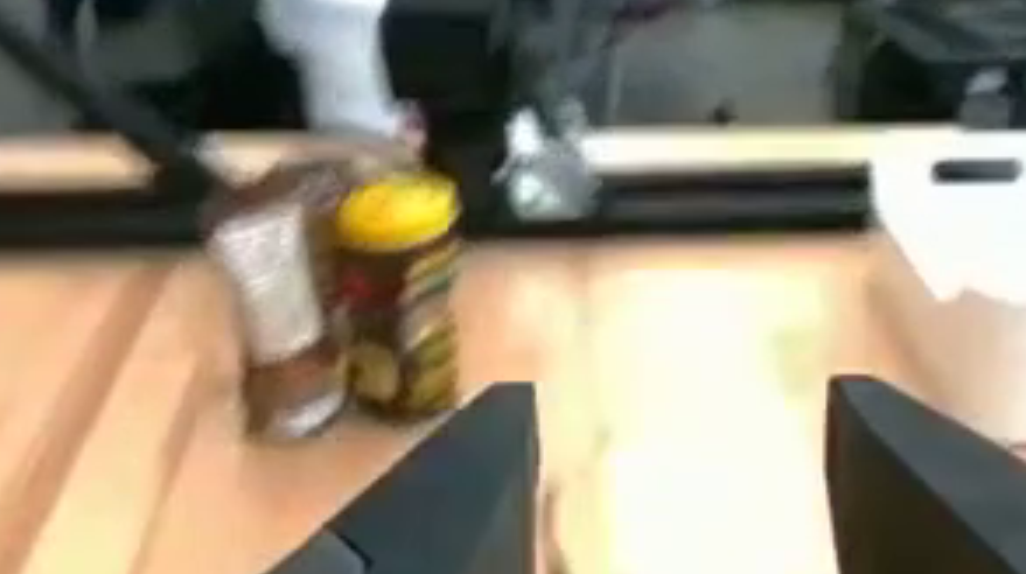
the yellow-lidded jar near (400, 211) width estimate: 4.7cm
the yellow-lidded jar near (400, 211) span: 10.9cm
